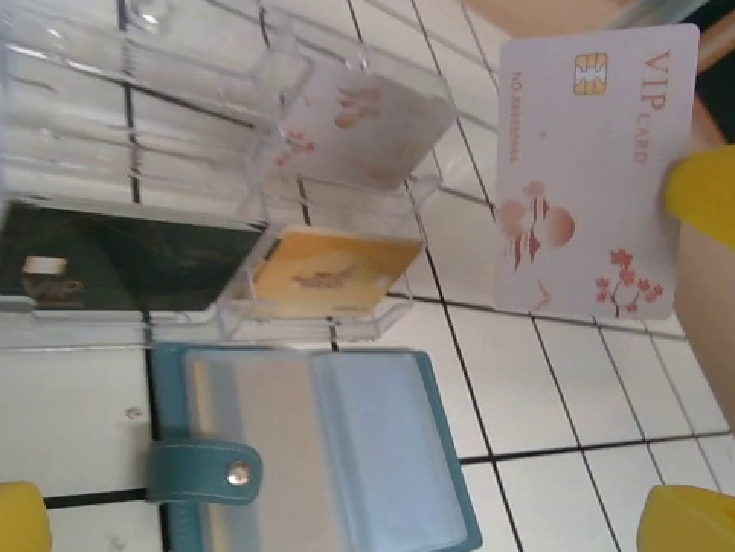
1. Relative to where the white VIP credit card at (592, 170) is, is the gold card at (327, 267) farther from the lens or closer to it?
A) farther
B) closer
A
2. Is the white floral card at (369, 115) misaligned with the gripper's pointing axis by more than 1 centimetre?
A) No
B) Yes
B
3. In the picture, would the pale card at (266, 473) be moved right or left to get to the white VIP credit card at (592, 170)?
A) right
B) left
A
4. Looking at the picture, would you say the black card at (110, 263) is left or right of the white floral card at (369, 115)?
A) left
B) right
A
5. Which side of the gold card at (327, 267) is the white VIP credit card at (592, 170) on in the image, left or right?
A) right
B) left
A
6. In which vertical direction, as seen in the image, should the gripper move to get closer to the white VIP credit card at (592, 170)?
A) up
B) down
A
